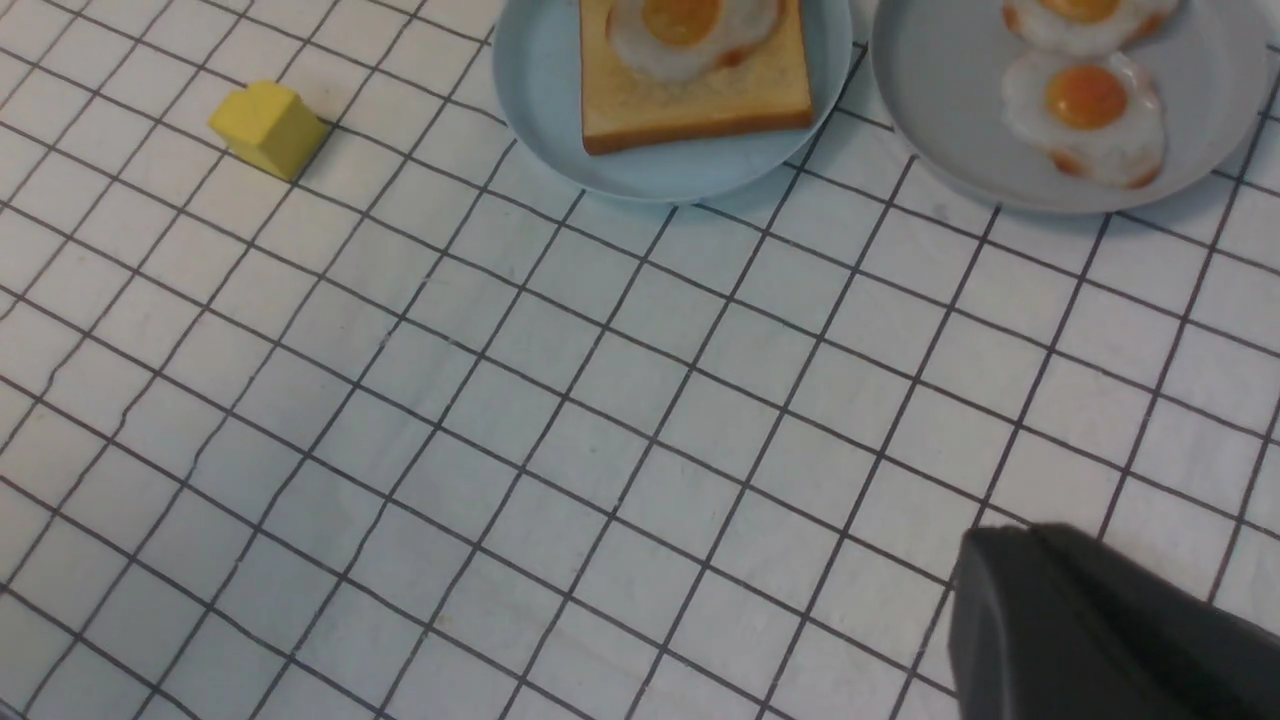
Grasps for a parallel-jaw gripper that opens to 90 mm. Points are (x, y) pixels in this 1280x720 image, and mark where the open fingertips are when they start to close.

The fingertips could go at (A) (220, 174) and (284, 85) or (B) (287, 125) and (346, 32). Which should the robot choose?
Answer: A

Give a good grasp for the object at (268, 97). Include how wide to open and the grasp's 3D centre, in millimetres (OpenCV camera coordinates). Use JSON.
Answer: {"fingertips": [[246, 189], [305, 90]], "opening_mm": 65, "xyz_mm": [-206, -128, 492]}

